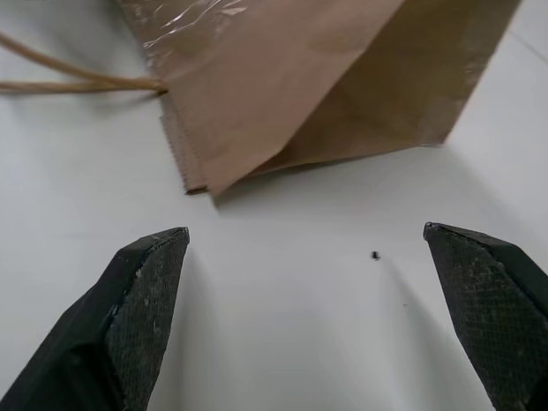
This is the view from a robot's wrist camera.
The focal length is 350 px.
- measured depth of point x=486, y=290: 74 millimeters
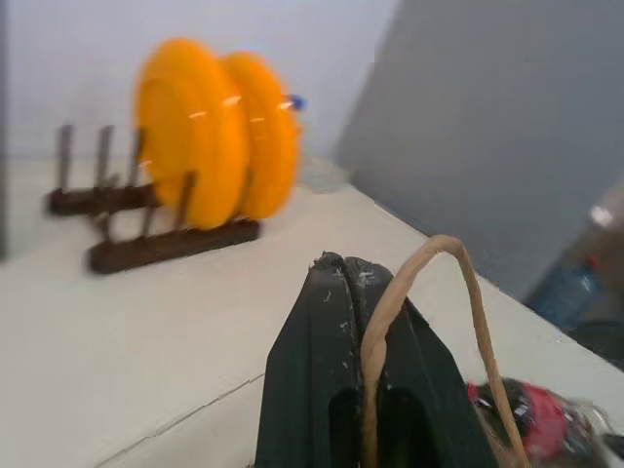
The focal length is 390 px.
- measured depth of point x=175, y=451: 247 millimeters
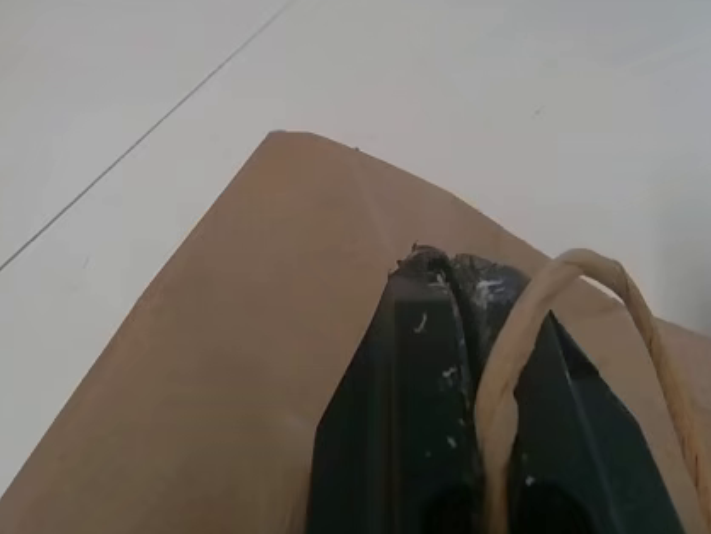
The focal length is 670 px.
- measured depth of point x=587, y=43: 415 millimeters
